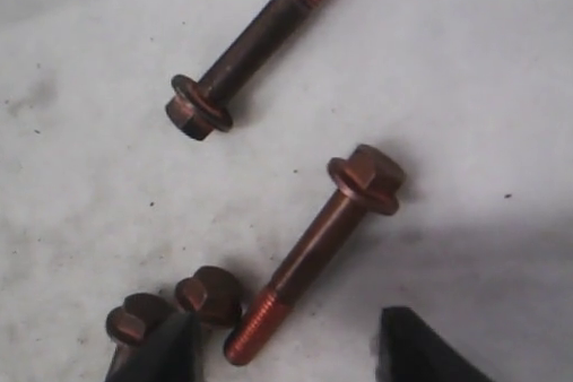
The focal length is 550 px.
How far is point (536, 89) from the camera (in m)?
0.129
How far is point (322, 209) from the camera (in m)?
0.141
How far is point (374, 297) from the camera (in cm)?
14.8
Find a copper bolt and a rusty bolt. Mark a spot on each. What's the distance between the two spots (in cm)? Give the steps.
Copper bolt: at (369, 180), depth ≈ 13.0 cm
Rusty bolt: at (213, 293), depth ≈ 15.2 cm
Offset in the image plane ≈ 5.0 cm
Depth offset = 15.2 - 13.0 = 2.2 cm
Total distance = sqrt(offset in the image plane^2 + depth offset^2) = sqrt(5.0^2 + 2.2^2) = 5.5 cm
